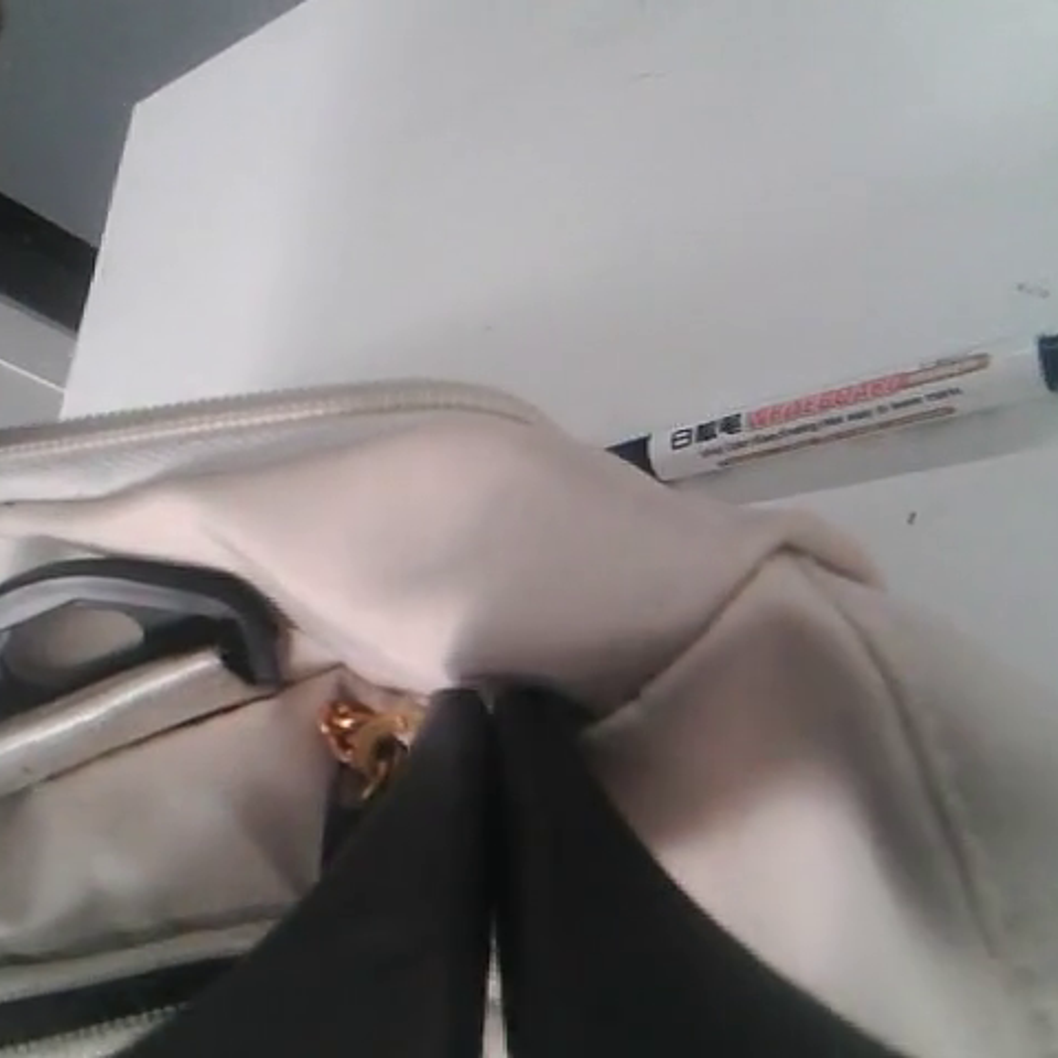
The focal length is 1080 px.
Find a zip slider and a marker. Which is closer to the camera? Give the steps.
Zip slider: at (369, 739), depth: about 14.9 cm
Marker: at (951, 386), depth: about 26.3 cm
Comparison: 14.9 < 26.3
Answer: zip slider
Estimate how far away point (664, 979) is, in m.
0.066
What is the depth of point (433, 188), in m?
0.458
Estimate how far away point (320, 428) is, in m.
0.134
